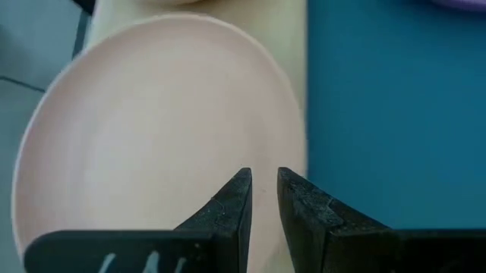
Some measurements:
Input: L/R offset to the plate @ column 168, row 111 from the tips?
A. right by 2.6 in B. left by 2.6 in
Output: B
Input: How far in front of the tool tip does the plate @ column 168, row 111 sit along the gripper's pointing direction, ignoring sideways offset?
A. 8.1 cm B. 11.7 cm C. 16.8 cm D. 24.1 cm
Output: A
